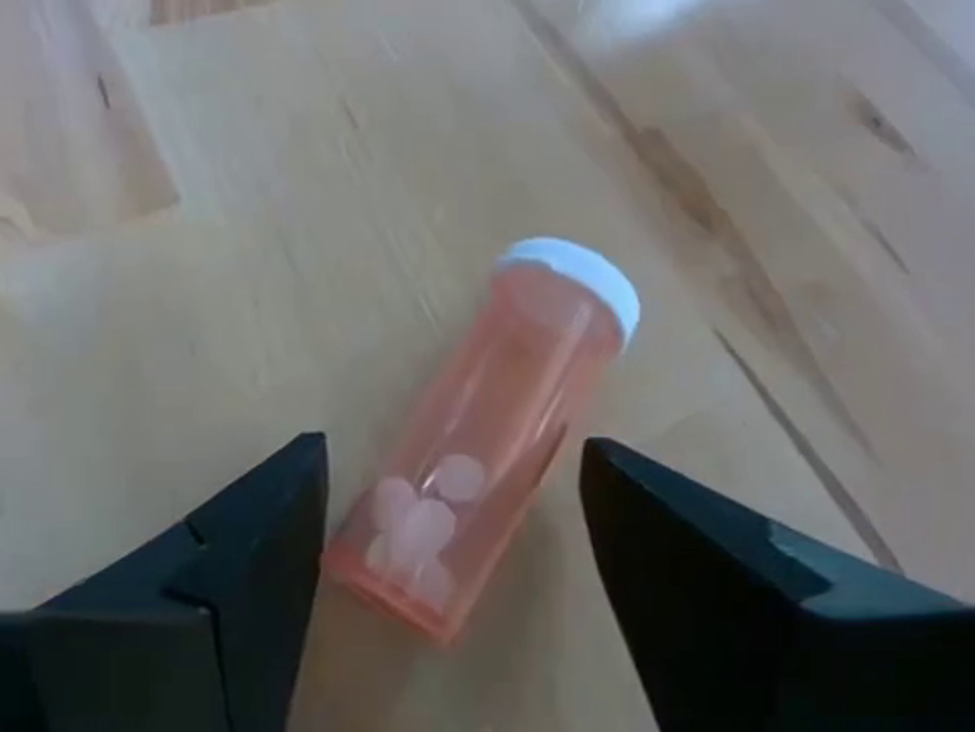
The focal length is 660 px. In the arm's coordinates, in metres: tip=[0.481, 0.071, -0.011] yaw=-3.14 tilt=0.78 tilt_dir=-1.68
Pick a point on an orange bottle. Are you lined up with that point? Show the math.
Orange bottle: pixel (431, 525)
Spot straight below the gripper: (469, 470)
Error right in the image ≈ -0.008 m
Error up in the image ≈ -0.012 m
Image right, in the arm's axes = (cos(yaw), sin(yaw)) = (cos(-3.14), sin(-3.14)) = (-1.000, -0.002)
Image up, in the arm's axes = (-sin(yaw), cos(yaw)) = (0.002, -1.000)
Move = error right × image right + error up × image up = -0.008 × (-1.000, -0.002) + (-0.012) × (0.002, -1.000) = (0.008, 0.012) m
Goal = tip + move = (0.481, 0.071) + (0.008, 0.012) = (0.489, 0.083) m
Distance to move = √(0.008² + 0.012²) = 0.014 m
Lined up (within 0.02 m)? 0.014 < 0.02, so yes
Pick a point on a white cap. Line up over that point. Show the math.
White cap: pixel (579, 263)
Spot straight below the gripper: (469, 470)
Error right in the image ≈ 0.012 m
Error up in the image ≈ 0.025 m
Image right, in the arm's axes = (cos(yaw), sin(yaw)) = (cos(-3.14), sin(-3.14)) = (-1.000, -0.002)
Image up, in the arm's axes = (-sin(yaw), cos(yaw)) = (0.002, -1.000)
Move = error right × image right + error up × image up = 0.012 × (-1.000, -0.002) + 0.025 × (0.002, -1.000) = (-0.012, -0.025) m
Goal = tip + move = (0.481, 0.071) + (-0.012, -0.025) = (0.469, 0.046) m
Distance to move = √((-0.012)² + (-0.025)²) = 0.028 m
Lined up before the move (within 0.02 m)? 0.028 ≥ 0.02, so no
